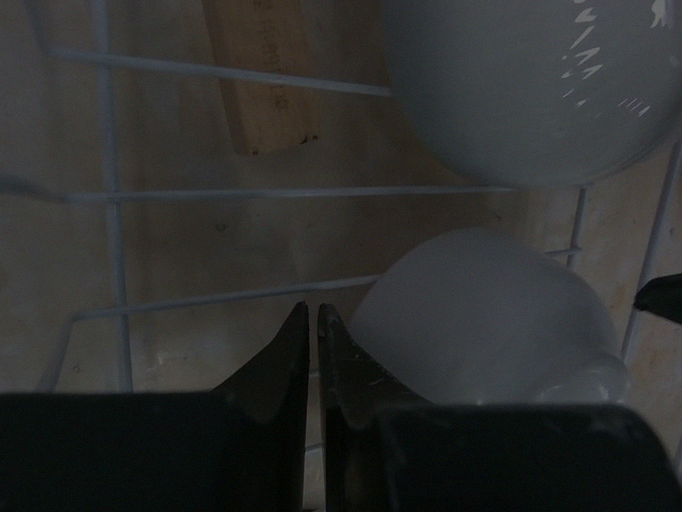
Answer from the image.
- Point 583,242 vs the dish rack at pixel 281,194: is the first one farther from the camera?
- yes
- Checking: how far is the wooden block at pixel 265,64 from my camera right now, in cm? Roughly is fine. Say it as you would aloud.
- thirteen centimetres
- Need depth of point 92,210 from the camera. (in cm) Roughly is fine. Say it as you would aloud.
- thirteen centimetres
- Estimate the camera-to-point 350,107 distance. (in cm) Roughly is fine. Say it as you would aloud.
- sixteen centimetres
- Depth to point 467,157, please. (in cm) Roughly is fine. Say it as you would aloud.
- fourteen centimetres
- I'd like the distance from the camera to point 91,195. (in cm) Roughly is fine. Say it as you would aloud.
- thirteen centimetres
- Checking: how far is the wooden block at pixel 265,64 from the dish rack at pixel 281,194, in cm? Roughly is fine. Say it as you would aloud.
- four centimetres
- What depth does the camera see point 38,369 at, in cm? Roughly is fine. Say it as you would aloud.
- thirteen centimetres
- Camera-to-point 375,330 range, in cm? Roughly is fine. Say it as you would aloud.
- fifteen centimetres
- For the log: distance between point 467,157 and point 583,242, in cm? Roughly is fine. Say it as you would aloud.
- fifteen centimetres
